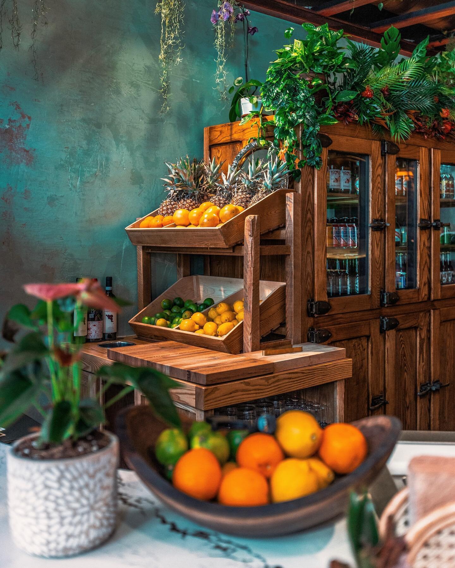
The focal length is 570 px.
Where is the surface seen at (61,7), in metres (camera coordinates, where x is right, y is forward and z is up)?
(-0.79, 2.71, 1.32)

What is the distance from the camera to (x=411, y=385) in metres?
3.44

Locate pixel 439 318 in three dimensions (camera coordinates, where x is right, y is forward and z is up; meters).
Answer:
(1.36, 3.65, -0.22)

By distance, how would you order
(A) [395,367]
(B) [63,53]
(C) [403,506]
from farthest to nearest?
(A) [395,367] > (B) [63,53] > (C) [403,506]

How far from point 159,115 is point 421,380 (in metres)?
2.22

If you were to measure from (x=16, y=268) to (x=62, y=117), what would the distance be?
2.50 ft

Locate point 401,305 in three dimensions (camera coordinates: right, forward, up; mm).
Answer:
(1031, 3383, -129)

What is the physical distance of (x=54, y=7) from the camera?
269 cm

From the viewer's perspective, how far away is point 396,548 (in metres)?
0.60

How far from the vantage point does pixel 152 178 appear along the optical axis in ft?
10.2

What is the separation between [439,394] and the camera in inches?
143

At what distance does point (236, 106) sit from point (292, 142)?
1.97ft

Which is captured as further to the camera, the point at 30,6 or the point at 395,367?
the point at 395,367

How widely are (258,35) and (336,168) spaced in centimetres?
115

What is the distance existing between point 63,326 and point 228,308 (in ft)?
6.27

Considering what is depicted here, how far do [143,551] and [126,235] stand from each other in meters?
2.30

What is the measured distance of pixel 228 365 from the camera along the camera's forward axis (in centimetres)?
220

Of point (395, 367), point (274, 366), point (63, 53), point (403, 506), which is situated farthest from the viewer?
point (395, 367)

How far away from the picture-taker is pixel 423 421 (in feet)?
11.4

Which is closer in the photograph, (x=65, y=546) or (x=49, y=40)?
(x=65, y=546)

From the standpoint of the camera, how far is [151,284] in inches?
125

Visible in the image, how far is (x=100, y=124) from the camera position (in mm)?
2891
